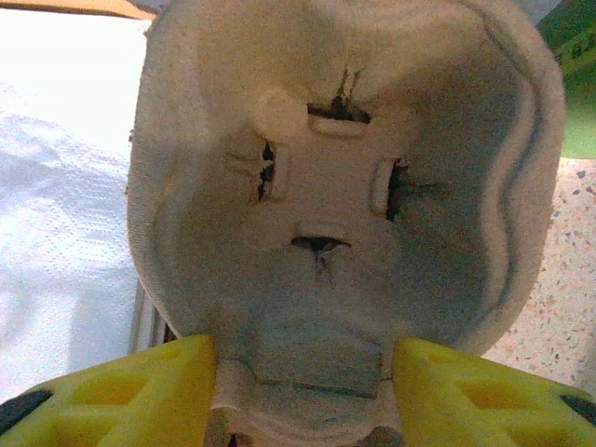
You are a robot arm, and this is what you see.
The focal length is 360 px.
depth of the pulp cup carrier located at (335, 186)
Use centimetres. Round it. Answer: 13
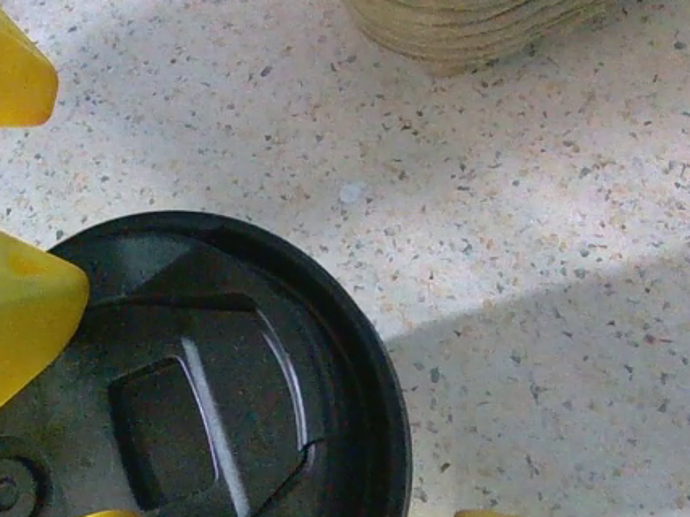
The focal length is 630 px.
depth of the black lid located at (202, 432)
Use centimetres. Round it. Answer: 9
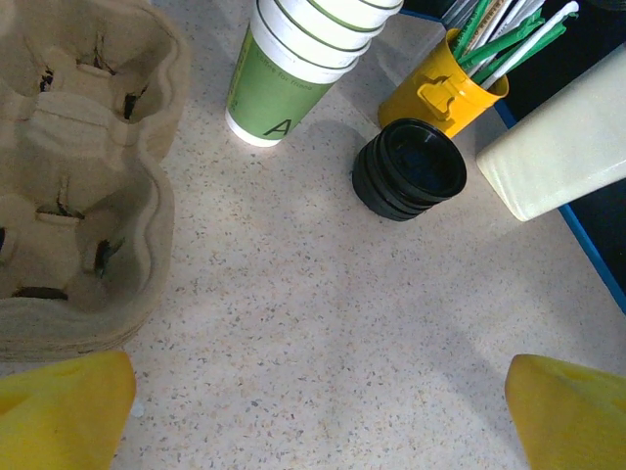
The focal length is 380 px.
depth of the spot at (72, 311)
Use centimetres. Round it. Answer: 16
